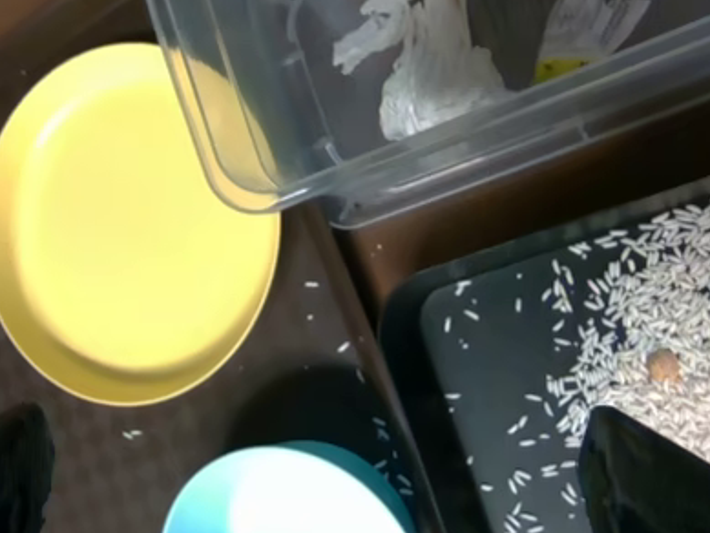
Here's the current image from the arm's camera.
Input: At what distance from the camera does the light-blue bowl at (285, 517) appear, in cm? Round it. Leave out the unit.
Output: 29
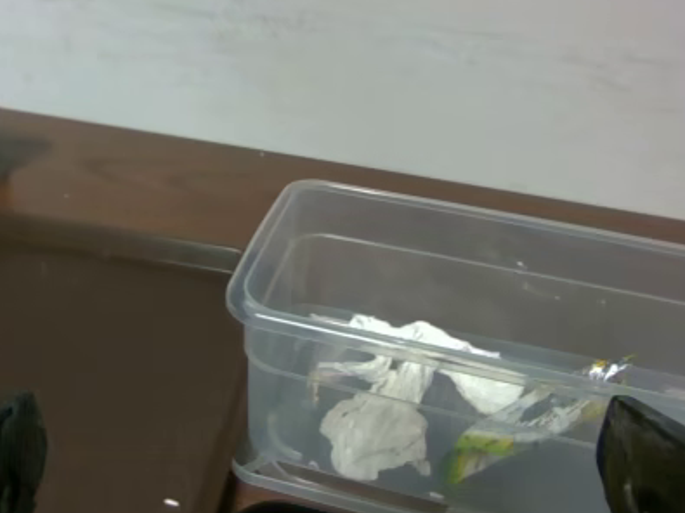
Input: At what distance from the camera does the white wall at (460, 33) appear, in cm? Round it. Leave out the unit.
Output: 54
